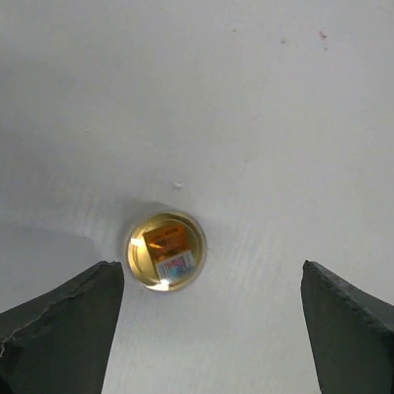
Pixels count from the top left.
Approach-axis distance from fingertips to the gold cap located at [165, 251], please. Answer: Approx. 2 cm.
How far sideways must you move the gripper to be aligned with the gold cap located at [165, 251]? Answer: Around 2 cm to the left.
